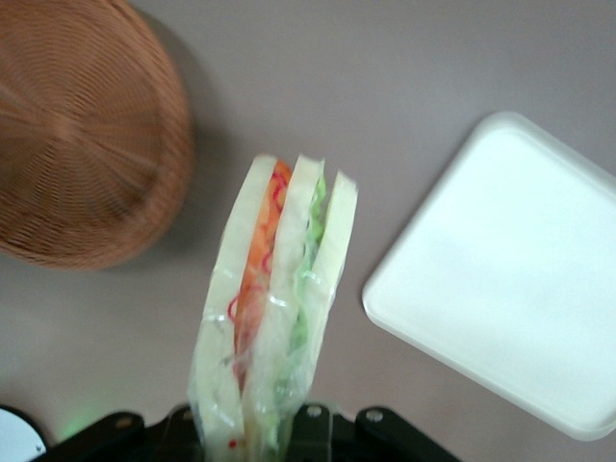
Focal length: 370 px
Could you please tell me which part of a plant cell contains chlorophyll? The chloroplast
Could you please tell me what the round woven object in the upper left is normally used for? Holding or serving items such as bread
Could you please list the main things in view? Wrapped sandwich, woven basket, white tray, black gripper
Which sits closer to the camera, the sandwich seen at (274, 318) or the spot at (200, 304), in this frame? sandwich seen at (274, 318)
What's the camera's distance to the spot at (28, 424)? (in millimetres) Just the number. 532
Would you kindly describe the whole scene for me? A robot gripper at the bottom of the view appears to be holding up a wrapped sandwich with red and green fillings. Behind it is a plain grey surface with a brown woven basket on the left and a white rectangular tray with rounded corners on the right.
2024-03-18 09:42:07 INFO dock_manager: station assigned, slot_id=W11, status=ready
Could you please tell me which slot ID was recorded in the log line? W11
